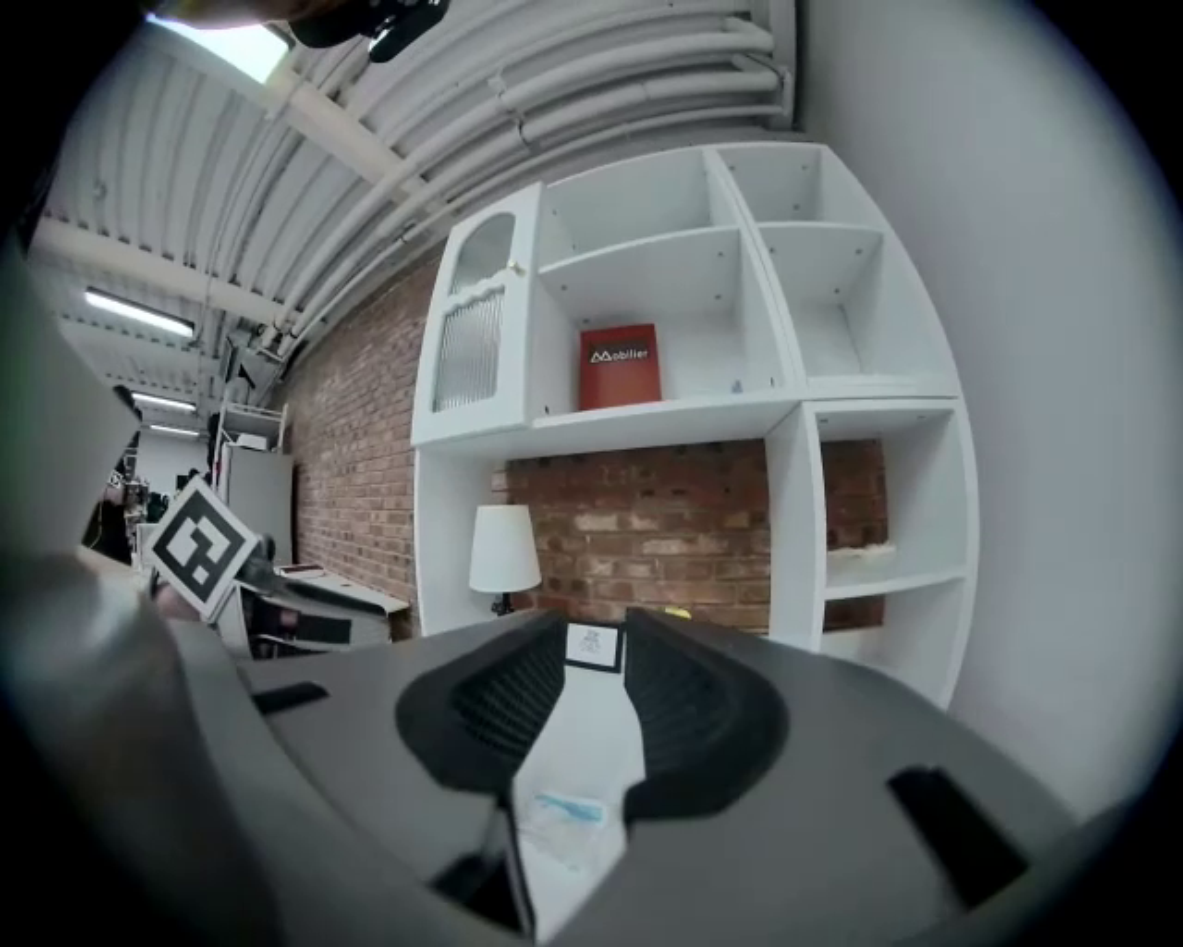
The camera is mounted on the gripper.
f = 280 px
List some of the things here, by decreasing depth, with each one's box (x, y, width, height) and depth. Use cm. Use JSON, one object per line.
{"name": "red box", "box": [579, 324, 83, 87], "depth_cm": 58.0}
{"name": "white table lamp", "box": [470, 505, 72, 111], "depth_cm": 53.2}

